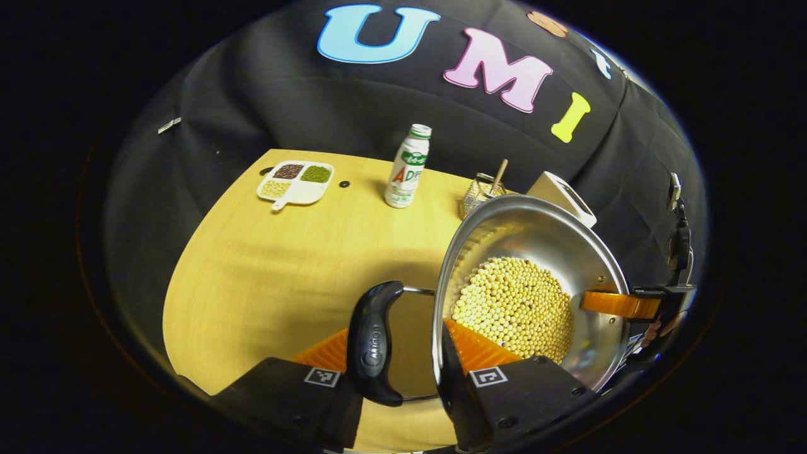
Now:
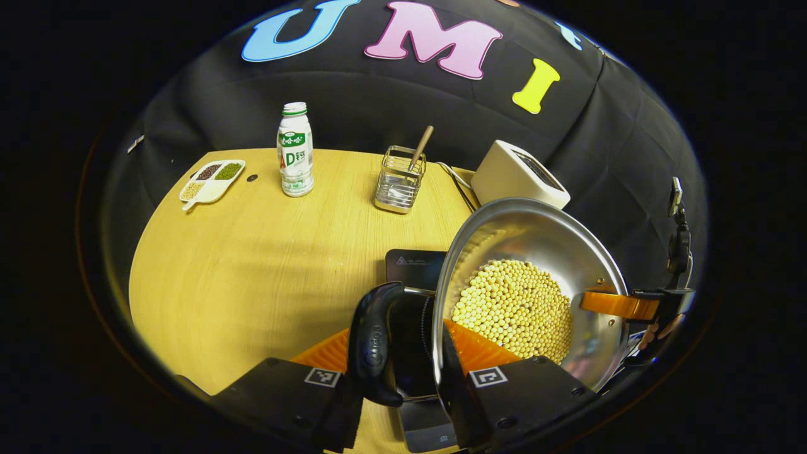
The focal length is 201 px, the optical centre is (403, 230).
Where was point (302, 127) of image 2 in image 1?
[426, 150]
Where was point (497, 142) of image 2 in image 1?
[545, 174]
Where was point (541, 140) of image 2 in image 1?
[568, 166]
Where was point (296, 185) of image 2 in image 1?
[405, 198]
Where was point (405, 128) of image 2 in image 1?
[466, 151]
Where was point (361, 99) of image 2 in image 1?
[435, 121]
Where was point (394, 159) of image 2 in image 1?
[481, 184]
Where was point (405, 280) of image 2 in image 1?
hidden
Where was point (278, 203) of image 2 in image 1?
[381, 212]
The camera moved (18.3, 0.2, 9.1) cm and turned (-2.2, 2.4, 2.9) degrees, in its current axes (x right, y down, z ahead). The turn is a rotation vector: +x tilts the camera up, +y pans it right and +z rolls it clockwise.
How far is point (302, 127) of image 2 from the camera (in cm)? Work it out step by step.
Same point in image 1: (426, 150)
Lens distortion: too large to triangulate
Estimated depth ≈ 25.9 cm
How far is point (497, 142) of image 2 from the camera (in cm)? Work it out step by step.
Same point in image 1: (545, 174)
Lens distortion: too large to triangulate
Estimated depth ≈ 40.7 cm
